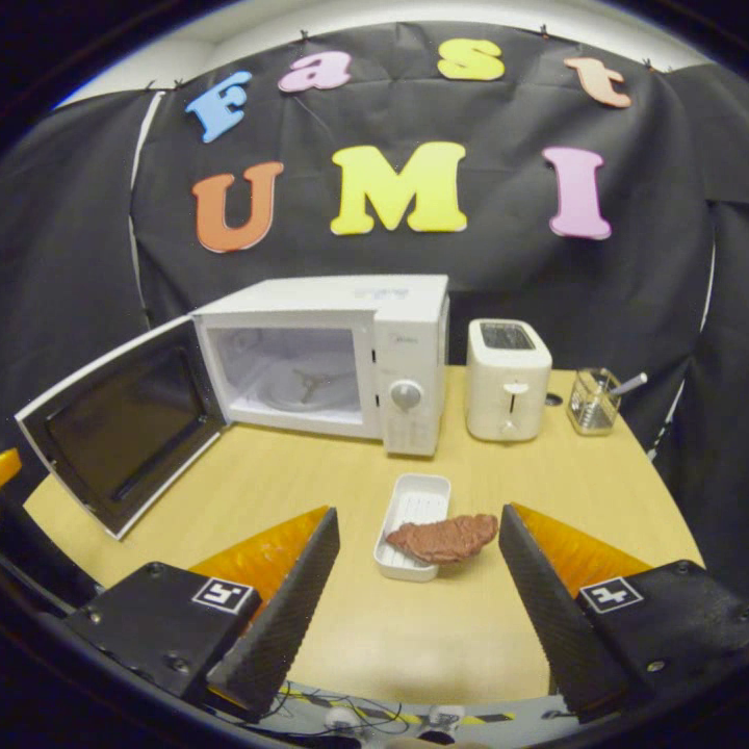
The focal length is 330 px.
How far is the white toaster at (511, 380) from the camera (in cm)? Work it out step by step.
Real size ≈ 12.8 cm
Edges: (467, 378), (547, 382)
Size in the image = √((547 - 467)² + (382 - 378)²) = 80 px
Depth = focal length × real size / size in the image = 330 × 12.8 / 80 = 52.8 cm
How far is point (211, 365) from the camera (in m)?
0.515
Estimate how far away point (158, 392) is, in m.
0.422
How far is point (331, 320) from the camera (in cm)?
44.0
